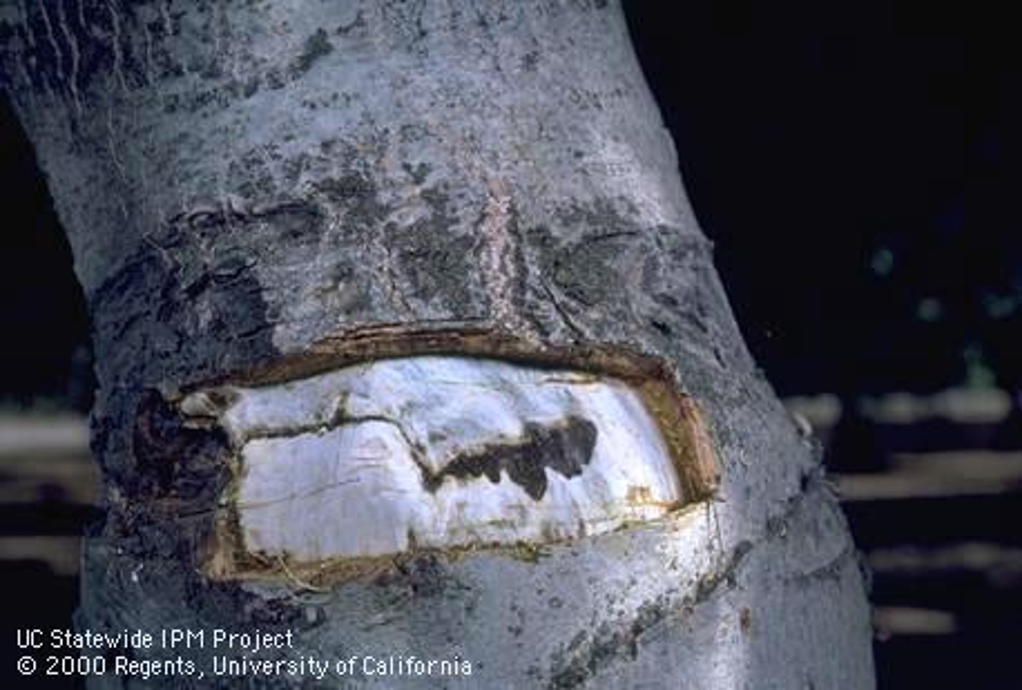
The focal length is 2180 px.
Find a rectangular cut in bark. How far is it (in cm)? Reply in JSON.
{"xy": [442, 458], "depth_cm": 70.7}
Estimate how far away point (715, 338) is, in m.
0.786
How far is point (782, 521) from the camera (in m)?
0.768
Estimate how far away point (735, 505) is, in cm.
74.6
